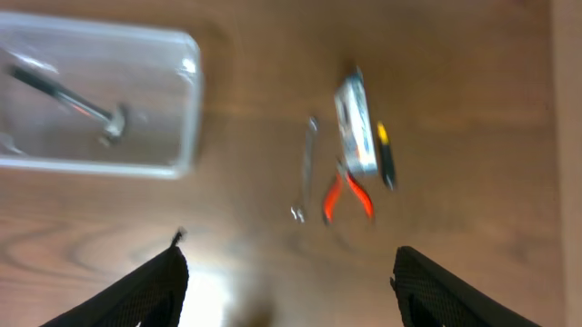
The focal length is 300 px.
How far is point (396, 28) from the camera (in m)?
0.514
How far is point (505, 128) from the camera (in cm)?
51.5
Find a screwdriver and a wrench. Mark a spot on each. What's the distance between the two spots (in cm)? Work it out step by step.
Screwdriver: pixel (386, 162), depth ≈ 49.0 cm
Wrench: pixel (297, 209), depth ≈ 47.3 cm
Difference across the image ≈ 16.7 cm
Depth difference = 49.0 - 47.3 = 1.7 cm
Distance = sqrt(difference across the image^2 + depth difference^2) = sqrt(16.7^2 + 1.7^2) = 16.8 cm
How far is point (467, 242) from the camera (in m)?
0.491
